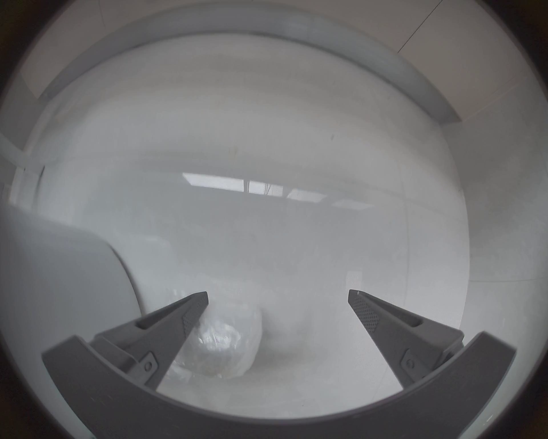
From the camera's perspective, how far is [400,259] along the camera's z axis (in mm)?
185

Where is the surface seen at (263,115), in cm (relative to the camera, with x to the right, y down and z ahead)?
(-1.5, -14.8, 18.4)

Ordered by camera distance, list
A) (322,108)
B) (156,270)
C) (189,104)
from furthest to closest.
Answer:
(322,108)
(189,104)
(156,270)

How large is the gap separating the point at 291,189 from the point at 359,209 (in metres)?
0.099

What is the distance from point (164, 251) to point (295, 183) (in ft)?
0.551

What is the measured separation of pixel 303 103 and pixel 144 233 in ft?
0.948

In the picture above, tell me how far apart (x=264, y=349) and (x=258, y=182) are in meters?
0.189

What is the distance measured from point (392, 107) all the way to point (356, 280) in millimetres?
445

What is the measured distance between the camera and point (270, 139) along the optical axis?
179 mm

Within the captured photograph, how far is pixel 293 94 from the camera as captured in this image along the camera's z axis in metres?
0.202

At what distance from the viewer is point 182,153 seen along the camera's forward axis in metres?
0.153

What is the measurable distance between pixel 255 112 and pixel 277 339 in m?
0.289

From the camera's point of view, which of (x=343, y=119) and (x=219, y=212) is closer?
(x=219, y=212)

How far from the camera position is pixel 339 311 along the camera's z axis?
0.505ft

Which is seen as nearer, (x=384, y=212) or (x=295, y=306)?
(x=295, y=306)

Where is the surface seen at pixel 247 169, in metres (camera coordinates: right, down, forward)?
(-0.032, -0.059, 0.166)

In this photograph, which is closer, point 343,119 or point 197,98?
point 197,98

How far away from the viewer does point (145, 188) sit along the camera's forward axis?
13.9cm

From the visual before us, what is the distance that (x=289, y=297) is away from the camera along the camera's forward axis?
148 millimetres

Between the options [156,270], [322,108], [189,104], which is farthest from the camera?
[322,108]

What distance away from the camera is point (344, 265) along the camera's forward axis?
166mm

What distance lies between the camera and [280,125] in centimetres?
18.5

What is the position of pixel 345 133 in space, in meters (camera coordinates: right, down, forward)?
(0.117, -0.140, 0.206)
